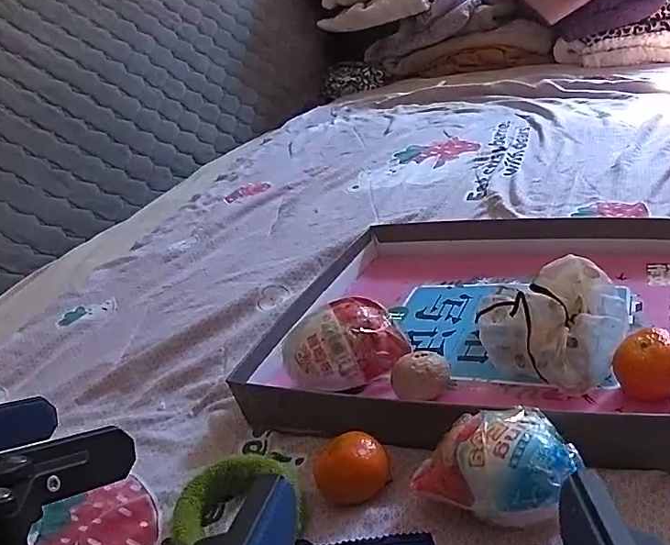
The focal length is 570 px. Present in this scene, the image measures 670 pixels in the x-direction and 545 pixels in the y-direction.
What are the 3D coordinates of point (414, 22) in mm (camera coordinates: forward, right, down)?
(1300, 176, -627)

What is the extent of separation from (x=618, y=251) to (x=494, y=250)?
0.339 feet

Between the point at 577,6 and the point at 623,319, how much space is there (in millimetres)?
1044

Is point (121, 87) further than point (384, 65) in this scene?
No

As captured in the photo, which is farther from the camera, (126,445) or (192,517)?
(192,517)

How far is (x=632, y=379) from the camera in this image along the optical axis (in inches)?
9.98

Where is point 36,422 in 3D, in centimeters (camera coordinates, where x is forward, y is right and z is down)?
(21.4, -13.2, 6.0)

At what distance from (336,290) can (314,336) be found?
0.425ft

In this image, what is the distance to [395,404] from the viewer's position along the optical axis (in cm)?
28.1

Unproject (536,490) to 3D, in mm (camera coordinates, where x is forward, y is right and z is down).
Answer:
(194, 76, 83)

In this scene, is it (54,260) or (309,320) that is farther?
(54,260)

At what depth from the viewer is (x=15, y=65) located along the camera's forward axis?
77.6 centimetres

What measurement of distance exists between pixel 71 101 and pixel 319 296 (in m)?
0.70

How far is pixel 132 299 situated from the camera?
1.880 feet

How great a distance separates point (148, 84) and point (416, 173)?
2.058ft

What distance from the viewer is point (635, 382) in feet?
0.83

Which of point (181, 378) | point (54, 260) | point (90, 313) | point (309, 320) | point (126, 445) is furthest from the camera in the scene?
point (54, 260)

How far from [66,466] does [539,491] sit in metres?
0.17

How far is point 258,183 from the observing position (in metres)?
0.80

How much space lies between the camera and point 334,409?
30.6 centimetres

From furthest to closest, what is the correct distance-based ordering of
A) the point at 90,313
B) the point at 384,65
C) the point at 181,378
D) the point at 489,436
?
the point at 384,65
the point at 90,313
the point at 181,378
the point at 489,436

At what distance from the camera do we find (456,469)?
219mm

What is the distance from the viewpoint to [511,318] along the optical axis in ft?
1.01
